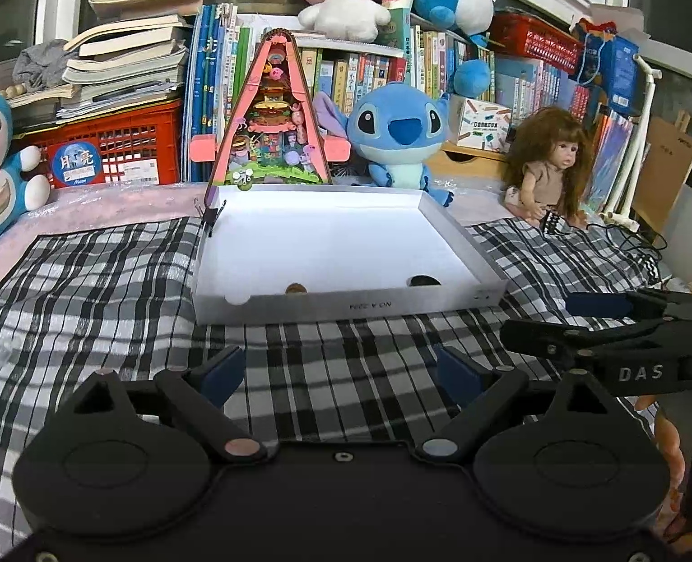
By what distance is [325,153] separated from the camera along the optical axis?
0.46 meters

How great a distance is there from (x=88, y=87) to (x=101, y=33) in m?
0.09

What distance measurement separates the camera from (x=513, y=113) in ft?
1.84

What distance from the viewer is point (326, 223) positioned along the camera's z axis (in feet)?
1.38

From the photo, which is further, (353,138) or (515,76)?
(515,76)

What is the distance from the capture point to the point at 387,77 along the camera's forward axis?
50.0cm

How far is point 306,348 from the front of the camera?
261 mm

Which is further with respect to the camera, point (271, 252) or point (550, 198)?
point (550, 198)

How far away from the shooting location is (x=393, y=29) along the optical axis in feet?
1.56

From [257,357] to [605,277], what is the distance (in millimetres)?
518

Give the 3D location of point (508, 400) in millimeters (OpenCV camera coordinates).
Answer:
(42, 31, 76)

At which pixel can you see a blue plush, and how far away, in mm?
[400, 129], 418 mm

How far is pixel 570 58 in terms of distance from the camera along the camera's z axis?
51.1 cm

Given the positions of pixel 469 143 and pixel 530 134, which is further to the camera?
pixel 469 143

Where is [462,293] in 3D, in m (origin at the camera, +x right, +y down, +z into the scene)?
(0.111, 0.012, 0.309)

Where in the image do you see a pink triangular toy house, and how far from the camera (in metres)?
(273, 120), 0.398 metres

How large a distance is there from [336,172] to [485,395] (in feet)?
1.70

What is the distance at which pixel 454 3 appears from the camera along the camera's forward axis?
17.01 inches

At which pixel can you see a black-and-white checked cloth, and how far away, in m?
(120, 273), 0.289 m

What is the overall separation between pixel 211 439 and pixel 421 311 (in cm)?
26.4

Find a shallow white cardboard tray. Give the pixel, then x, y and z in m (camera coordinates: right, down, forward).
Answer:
(463, 237), at (0.145, -0.053, 0.397)
